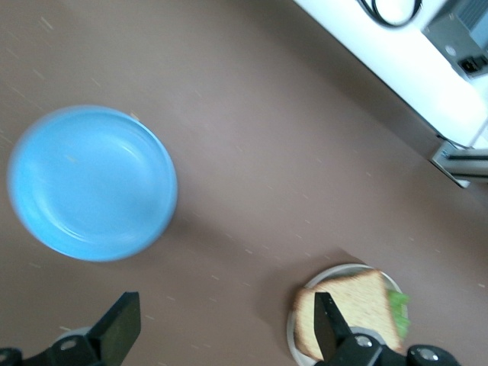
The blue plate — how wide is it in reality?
8.7 inches
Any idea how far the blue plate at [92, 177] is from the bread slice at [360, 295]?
16.5 inches
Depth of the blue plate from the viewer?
15.7 inches
